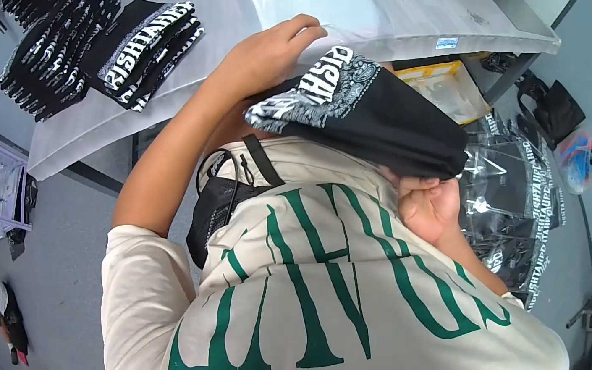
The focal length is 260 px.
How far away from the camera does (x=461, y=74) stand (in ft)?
3.46

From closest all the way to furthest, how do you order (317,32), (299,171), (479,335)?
(479,335) < (317,32) < (299,171)

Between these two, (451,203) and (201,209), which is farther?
(201,209)

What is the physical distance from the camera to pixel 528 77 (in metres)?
1.09

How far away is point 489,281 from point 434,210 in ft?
0.62

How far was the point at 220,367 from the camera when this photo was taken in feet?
0.51

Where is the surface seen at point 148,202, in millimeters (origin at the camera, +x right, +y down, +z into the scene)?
(-196, 25, 301)

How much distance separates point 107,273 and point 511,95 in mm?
1836

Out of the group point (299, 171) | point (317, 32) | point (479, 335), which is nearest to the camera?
point (479, 335)

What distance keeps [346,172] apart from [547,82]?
167.8 centimetres

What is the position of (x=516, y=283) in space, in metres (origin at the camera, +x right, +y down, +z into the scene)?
(0.892, 0.429, 0.712)

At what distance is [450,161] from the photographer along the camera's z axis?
0.23 m

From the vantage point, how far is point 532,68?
1028mm

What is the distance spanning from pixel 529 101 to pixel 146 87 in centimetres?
188.4

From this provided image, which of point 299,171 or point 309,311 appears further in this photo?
point 299,171

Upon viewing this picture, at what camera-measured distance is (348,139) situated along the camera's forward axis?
0.27 meters

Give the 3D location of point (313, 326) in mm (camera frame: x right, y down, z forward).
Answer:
(13, 120, 196)

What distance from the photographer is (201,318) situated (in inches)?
8.08

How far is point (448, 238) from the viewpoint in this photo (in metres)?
0.32

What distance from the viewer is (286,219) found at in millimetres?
320

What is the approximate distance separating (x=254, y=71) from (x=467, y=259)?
41.0 cm

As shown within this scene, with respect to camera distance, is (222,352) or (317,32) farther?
(317,32)

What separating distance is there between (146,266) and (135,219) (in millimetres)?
83
